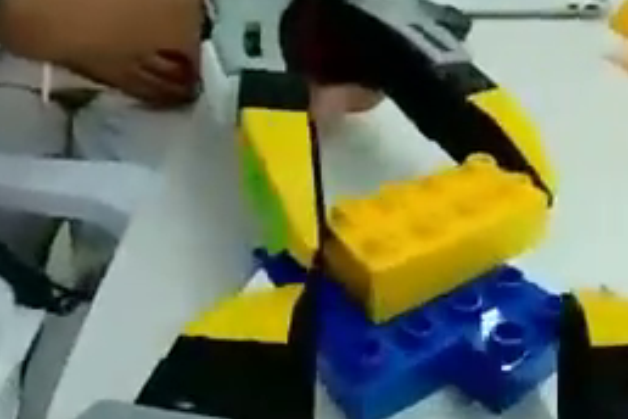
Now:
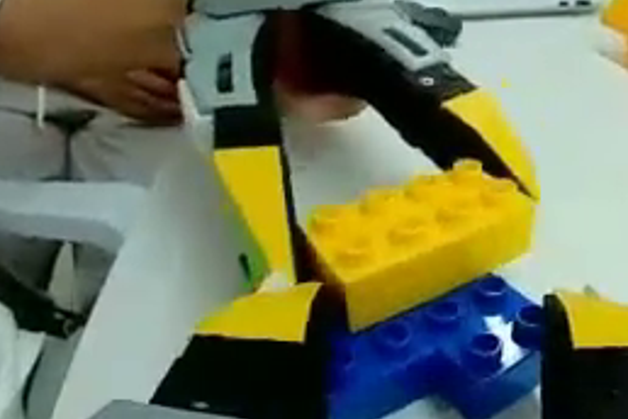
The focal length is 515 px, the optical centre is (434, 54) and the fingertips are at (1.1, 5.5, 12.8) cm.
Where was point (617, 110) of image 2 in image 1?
[623, 114]
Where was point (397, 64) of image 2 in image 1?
[423, 57]
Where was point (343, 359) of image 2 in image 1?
[367, 350]
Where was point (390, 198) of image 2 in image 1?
[407, 190]
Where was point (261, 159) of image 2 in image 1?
[295, 130]
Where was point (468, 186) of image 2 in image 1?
[484, 180]
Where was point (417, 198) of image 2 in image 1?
[435, 191]
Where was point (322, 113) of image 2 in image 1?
[341, 103]
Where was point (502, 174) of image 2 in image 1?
[518, 168]
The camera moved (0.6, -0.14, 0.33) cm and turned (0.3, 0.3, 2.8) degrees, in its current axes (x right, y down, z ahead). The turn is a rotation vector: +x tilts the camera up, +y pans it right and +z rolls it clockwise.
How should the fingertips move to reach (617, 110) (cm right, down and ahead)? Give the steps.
In image 1: (623, 114)
Lens distortion: small
Corrected for the turn = (623, 114) rotated by (-0.3, -0.3, -2.8) degrees = (623, 107)
Disparity in x = 623 − 617 = 6 px, too small to triangulate
Depth by eye ≈ 31.2 cm
Right of the camera ≈ 11.6 cm
Down from the camera ≈ 3.6 cm
From the fingertips = (right, down, depth) − fingertips = (11.6, 3.6, 31.2) − (1.1, 5.5, 12.8) = (10.5, -1.9, 18.4) cm
If I closed now, would that point be between the fingertips? no
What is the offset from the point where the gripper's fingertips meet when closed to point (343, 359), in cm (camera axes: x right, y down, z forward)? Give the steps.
In image 1: (367, 350)
Lens distortion: too large to triangulate
Depth by eye ≈ 10.2 cm
Right of the camera ≈ -2.1 cm
Down from the camera ≈ 7.0 cm
From the fingertips = (right, down, depth) − fingertips = (-2.1, 7.0, 10.2) − (1.1, 5.5, 12.8) = (-3.2, 1.5, -2.6) cm
If I closed now, would that point be between the fingertips? maybe
